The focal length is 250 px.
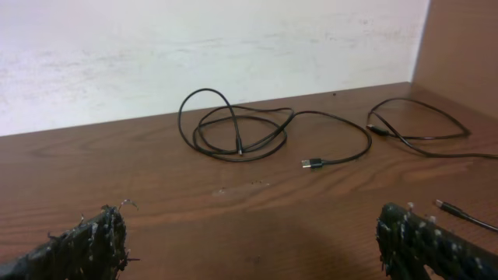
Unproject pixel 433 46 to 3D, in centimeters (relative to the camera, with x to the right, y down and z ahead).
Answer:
(44.0, -21.9, 59.0)

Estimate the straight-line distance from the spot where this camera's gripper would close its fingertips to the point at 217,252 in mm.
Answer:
205

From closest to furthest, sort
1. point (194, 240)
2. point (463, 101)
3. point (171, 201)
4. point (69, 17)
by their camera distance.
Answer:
point (194, 240) < point (171, 201) < point (69, 17) < point (463, 101)

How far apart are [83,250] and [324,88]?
634 mm

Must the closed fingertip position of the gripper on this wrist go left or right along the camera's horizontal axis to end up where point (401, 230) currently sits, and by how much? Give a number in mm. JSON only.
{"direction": "right", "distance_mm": 48}

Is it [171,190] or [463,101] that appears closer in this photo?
[171,190]

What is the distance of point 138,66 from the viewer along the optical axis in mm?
527

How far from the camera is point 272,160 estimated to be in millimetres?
417

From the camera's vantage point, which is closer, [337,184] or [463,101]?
[337,184]

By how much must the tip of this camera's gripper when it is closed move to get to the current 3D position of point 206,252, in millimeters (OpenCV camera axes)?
(-44, 90, 182)

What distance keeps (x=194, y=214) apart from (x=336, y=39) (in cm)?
49.6

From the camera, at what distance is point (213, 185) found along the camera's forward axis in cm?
37.0

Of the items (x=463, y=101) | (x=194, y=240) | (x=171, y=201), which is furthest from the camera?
(x=463, y=101)

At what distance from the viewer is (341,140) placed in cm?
45.2

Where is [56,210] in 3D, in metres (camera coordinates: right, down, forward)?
(-0.263, 0.099, 0.346)

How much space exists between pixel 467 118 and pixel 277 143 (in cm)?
38.1

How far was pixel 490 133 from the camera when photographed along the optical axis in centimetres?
44.0

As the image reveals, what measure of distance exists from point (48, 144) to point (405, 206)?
2.071 feet

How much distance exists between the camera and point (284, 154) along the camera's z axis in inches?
16.85

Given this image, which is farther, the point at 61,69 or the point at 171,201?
the point at 61,69

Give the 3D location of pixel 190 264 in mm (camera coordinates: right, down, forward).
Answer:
(-60, 133, 265)

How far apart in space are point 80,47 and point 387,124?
0.61m

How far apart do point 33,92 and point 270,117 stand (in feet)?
1.61

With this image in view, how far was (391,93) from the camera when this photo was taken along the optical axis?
622 millimetres

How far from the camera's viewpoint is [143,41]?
506mm

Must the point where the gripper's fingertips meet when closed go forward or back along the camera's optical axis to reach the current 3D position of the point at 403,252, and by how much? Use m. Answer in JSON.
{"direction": "back", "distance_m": 0.021}

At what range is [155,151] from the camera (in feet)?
1.50
